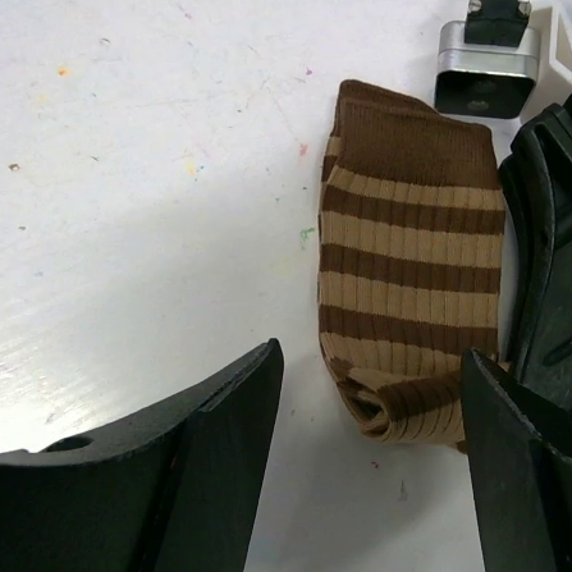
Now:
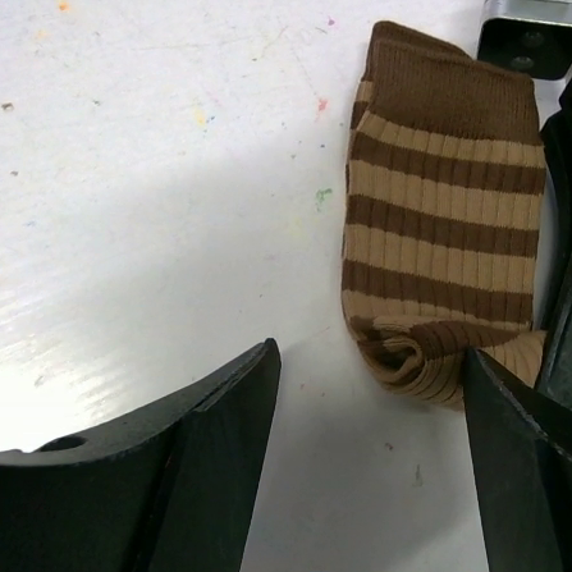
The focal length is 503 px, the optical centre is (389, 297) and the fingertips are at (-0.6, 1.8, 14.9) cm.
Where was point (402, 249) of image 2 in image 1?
[373, 292]
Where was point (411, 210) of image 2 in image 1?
[380, 255]
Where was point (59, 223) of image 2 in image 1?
[64, 272]
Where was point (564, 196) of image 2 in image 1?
[522, 233]
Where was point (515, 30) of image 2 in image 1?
[467, 79]
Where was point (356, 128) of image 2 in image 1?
[326, 181]
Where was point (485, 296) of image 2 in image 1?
[452, 332]
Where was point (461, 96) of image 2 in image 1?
[423, 147]
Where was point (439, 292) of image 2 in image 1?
[409, 331]
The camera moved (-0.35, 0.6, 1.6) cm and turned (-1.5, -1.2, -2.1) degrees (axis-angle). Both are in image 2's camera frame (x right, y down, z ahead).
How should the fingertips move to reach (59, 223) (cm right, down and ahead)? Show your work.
Same point in image 1: (64, 272)
Lens distortion: small
Corrected for the turn = (64, 272) rotated by (1.5, 1.2, 2.1) degrees = (79, 248)
Disparity in y = 248 - 223 = 25 px
Pixels from centre = 248 - 297 = -49 px
Depth = (focal length · move down - pixels from centre · move ahead) / disparity = (503 · 0.6 - (-49) · 1.6) / 25 = (301.8 - (-78.4)) / 25 = 380.2 / 25 = 15.2 cm
Right of the camera = (x - centre x) · depth / focal length = (59 - 389) · 15.2 / 503 = -10.0 cm
Down from the camera = (y - centre y) · depth / focal length = (223 - 297) · 15.2 / 503 = -2.2 cm
From the fingertips = (right, down, depth) - fingertips = (-10.0, -2.2, 15.2) - (-0.6, 1.8, 14.9) = (-9.4, -4.0, 0.3) cm
Between the fingers? no
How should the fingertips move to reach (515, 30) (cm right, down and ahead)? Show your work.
Same point in image 1: (467, 79)
Lens distortion: small
Corrected for the turn = (467, 79) rotated by (1.5, 1.2, 2.1) degrees = (487, 66)
Disparity in y = 66 - 30 = 36 px
Pixels from centre = 66 - 297 = -231 px
Depth = (focal length · move down - pixels from centre · move ahead) / disparity = (503 · 0.6 - (-231) · 1.6) / 36 = (301.8 - (-369.6)) / 36 = 671.4 / 36 = 18.6 cm
Right of the camera ≈ 4.7 cm
Down from the camera ≈ -10.0 cm
From the fingertips = (right, down, depth) - fingertips = (4.7, -10.0, 18.6) - (-0.6, 1.8, 14.9) = (5.3, -11.8, 3.7) cm
Between the fingers? no
